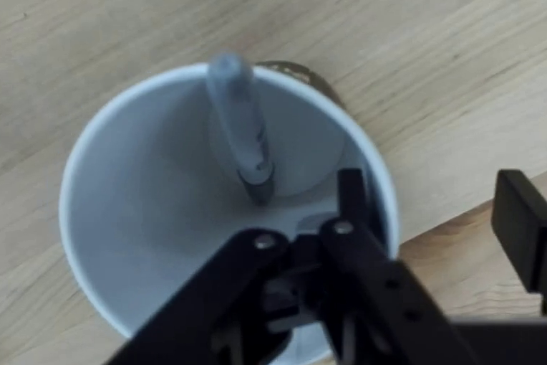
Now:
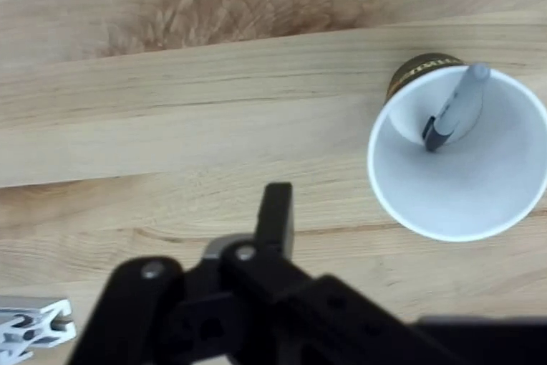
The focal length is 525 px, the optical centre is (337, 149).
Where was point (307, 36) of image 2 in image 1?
out of view
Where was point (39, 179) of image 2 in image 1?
[452, 209]
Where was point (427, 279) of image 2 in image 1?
out of view
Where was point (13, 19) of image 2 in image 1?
out of view
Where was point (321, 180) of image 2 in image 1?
out of view
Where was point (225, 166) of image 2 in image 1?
out of view
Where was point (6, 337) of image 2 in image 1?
out of view
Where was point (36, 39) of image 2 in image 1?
out of view
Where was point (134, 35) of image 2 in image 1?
out of view
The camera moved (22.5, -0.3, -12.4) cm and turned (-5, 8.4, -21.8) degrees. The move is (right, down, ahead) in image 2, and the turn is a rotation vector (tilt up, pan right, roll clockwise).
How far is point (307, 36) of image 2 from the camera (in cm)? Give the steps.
Same point in image 1: out of view, so can't triangulate
Estimated depth ≈ 33.8 cm
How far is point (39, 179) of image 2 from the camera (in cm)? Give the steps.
Same point in image 1: (452, 209)
Lens distortion: small
With the camera's turn undone = (452, 209) rotated by (5, -8.4, 21.8) degrees = (353, 186)
Disparity in x = 353 − 39 = 314 px
Pixels from centre = 353 − 337 = 16 px
Depth = (focal length × move right − pixels from centre × move ahead) ÷ disparity = (525 × 22.5 − 16 × (-12.4)) ÷ 314 = (11812.5 − (-198.4)) ÷ 314 = 12010.9 ÷ 314 = 38.3 cm
